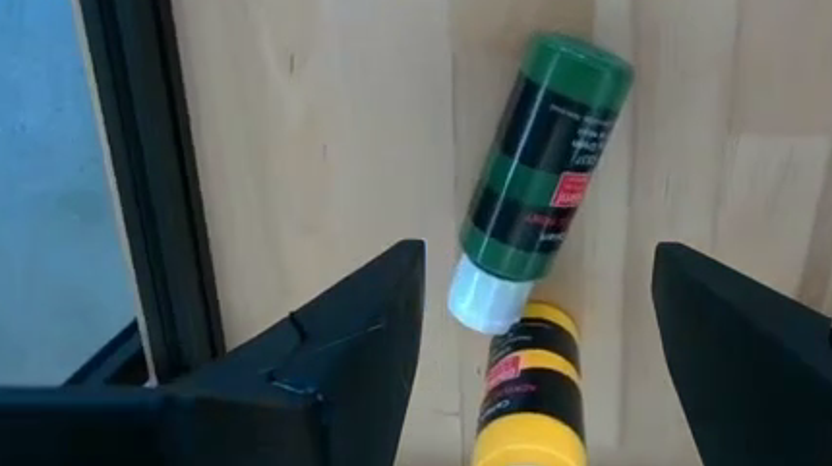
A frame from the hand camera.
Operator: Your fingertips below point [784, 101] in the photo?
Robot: yes
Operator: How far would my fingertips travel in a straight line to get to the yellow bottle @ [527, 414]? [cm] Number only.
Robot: 9.0
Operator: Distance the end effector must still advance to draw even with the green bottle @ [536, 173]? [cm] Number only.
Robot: 8.0
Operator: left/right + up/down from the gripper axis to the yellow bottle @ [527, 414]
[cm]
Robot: 0.3 right, 7.6 down
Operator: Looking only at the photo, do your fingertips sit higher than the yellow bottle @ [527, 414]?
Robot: yes
